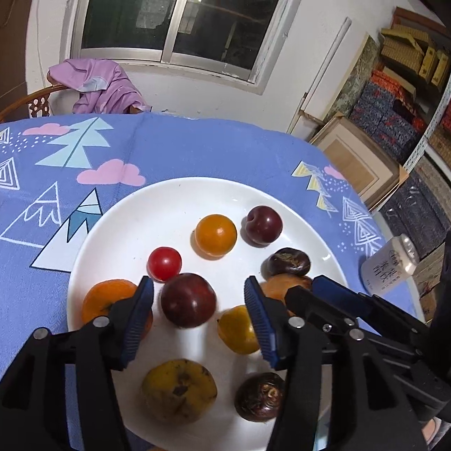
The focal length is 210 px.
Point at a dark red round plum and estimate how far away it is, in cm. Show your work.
Pixel: (188, 300)
Endpoints: (163, 313), (212, 288)
Size in the image = √((212 − 163)² + (313 − 288)²) = 55 px
Real size ≈ 3.8 cm
Depth = focal length × real size / size in the image = 210 × 3.8 / 55 = 14.5 cm
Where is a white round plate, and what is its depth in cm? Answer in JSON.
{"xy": [139, 222], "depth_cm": 18.7}
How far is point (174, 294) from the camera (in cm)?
13.4
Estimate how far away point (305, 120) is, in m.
1.186
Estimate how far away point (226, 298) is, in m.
0.180
